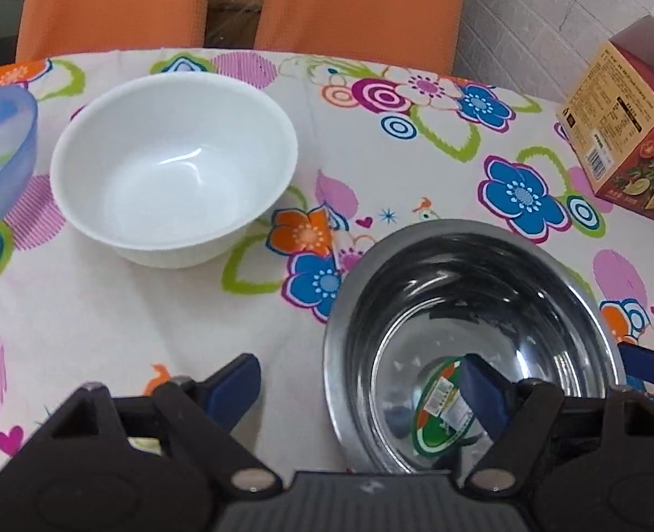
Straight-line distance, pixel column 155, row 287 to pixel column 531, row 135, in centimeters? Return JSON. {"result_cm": 33.7}
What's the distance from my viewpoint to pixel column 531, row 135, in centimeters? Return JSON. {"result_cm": 33.4}
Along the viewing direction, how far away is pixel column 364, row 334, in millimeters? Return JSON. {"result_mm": 159}
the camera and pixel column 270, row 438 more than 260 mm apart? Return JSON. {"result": false}
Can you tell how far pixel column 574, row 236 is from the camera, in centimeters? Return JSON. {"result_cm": 27.0}
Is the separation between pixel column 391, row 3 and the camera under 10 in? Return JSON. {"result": false}
